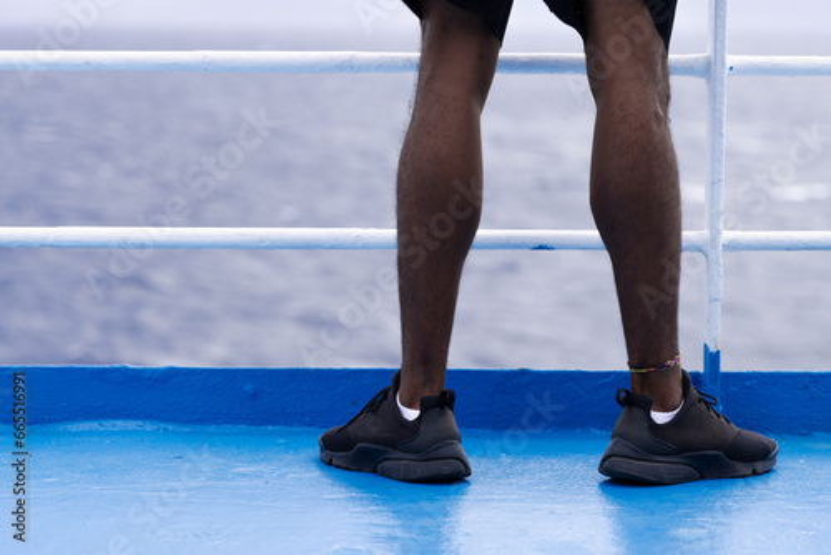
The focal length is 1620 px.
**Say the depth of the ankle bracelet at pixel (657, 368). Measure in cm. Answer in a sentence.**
The distance from the camera to the ankle bracelet at pixel (657, 368) is 196.4cm.

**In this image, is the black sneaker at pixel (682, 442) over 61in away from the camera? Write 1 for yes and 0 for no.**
1

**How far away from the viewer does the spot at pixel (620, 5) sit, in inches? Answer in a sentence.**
Along the camera's viewing axis, the spot at pixel (620, 5) is 75.4in out.

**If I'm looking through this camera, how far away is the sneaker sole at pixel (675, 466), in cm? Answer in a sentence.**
Looking through the camera, the sneaker sole at pixel (675, 466) is about 194.5cm away.

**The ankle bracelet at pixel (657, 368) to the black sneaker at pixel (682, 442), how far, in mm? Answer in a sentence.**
Going straight from the ankle bracelet at pixel (657, 368) to the black sneaker at pixel (682, 442) covers 95mm.

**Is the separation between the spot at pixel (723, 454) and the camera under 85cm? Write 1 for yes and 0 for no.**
0

